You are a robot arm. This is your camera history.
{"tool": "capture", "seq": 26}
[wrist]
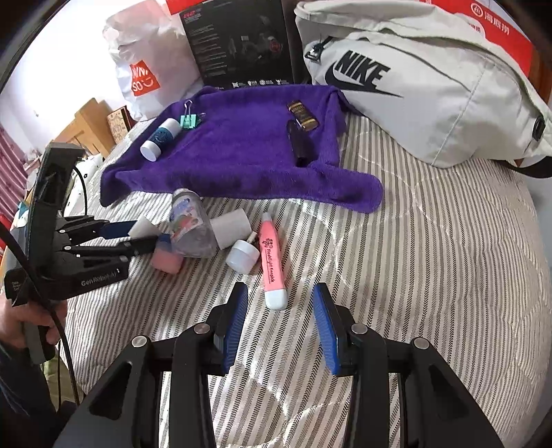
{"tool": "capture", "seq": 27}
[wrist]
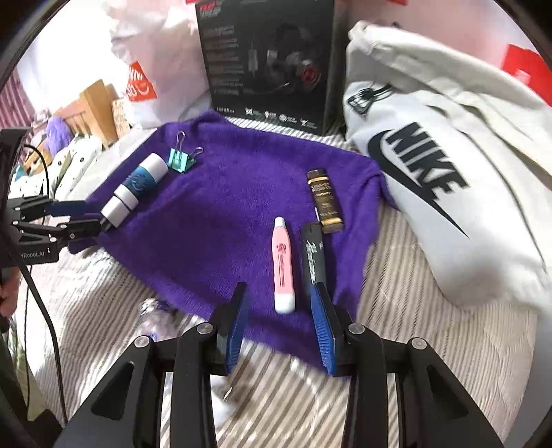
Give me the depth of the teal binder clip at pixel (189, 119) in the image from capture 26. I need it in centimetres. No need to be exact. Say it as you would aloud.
Thirty-one centimetres
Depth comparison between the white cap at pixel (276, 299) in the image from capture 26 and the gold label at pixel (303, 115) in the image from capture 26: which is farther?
The gold label
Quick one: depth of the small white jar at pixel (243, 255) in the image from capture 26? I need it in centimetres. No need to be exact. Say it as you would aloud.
Seventeen centimetres
